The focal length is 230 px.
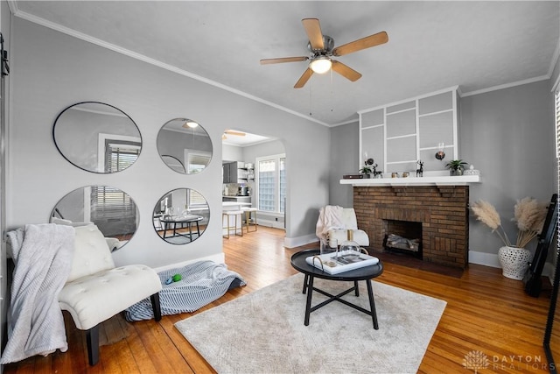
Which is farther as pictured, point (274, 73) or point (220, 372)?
point (274, 73)

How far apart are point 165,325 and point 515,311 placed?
336 centimetres

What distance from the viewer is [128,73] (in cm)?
273

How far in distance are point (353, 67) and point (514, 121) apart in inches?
104

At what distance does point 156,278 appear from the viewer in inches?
80.6

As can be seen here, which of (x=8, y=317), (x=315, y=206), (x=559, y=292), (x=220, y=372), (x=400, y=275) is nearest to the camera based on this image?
(x=220, y=372)

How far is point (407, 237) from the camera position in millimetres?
4430

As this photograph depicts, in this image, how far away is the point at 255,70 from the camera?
312 cm

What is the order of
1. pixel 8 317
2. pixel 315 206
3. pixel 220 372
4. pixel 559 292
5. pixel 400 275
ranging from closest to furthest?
pixel 220 372, pixel 8 317, pixel 559 292, pixel 400 275, pixel 315 206

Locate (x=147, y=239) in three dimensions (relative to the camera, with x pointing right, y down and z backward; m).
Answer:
(-1.63, 0.65, -2.87)

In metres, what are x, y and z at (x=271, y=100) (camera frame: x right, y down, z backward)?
(-0.15, -1.55, -4.15)

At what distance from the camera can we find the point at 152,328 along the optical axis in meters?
2.04

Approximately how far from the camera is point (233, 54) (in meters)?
2.77

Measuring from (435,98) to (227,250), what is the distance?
4.47 meters

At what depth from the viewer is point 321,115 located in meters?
4.95

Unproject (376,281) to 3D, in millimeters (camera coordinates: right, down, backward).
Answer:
(1246, 1218, -2996)

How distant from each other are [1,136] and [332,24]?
109 inches

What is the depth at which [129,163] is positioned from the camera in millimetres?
2715

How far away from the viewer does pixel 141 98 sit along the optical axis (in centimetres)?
282

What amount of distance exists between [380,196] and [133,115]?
412cm

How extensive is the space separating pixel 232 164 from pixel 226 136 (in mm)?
1479

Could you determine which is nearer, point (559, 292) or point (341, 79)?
point (559, 292)

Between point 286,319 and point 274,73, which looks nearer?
point 286,319
